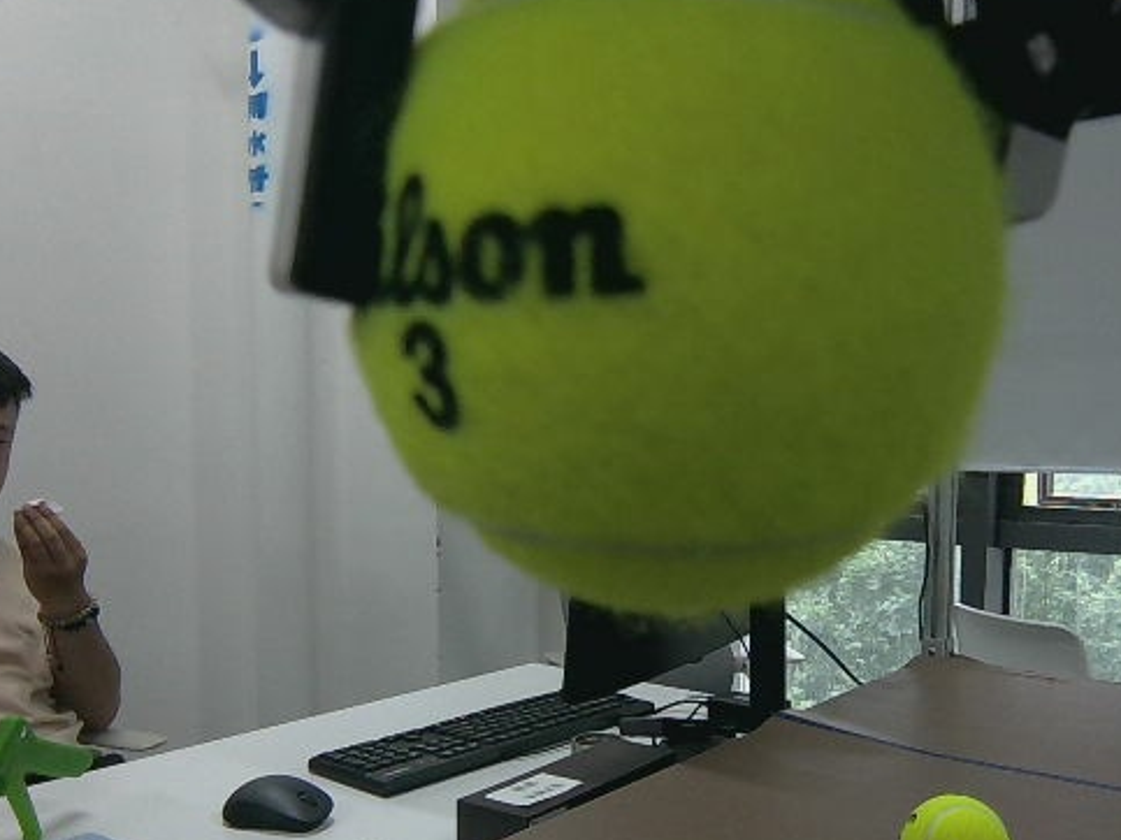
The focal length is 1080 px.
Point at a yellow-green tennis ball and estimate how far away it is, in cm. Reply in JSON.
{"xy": [676, 330], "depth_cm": 8.5}
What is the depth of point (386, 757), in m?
1.207
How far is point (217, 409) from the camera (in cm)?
255.7
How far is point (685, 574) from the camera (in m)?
0.098
